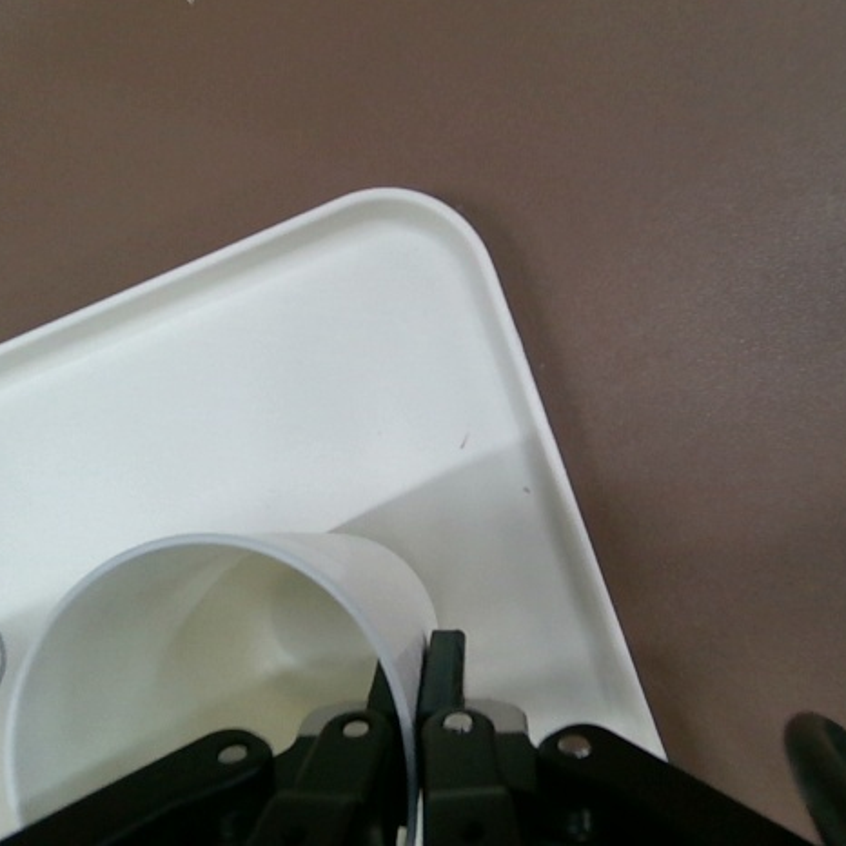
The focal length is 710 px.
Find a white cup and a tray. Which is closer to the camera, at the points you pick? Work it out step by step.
White cup: pixel (196, 636), depth ≈ 18.8 cm
Tray: pixel (322, 374), depth ≈ 20.8 cm
Depths: 18.8 < 20.8
Closer to the camera: white cup
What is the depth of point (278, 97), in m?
0.217
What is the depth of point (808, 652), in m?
0.185
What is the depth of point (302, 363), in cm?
21.0
